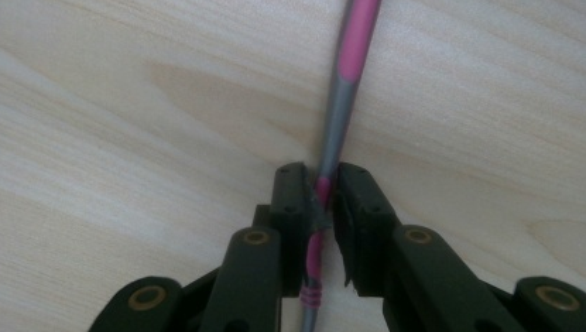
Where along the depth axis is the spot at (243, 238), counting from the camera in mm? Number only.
69
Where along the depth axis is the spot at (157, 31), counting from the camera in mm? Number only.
102
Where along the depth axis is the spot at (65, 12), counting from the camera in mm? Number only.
102
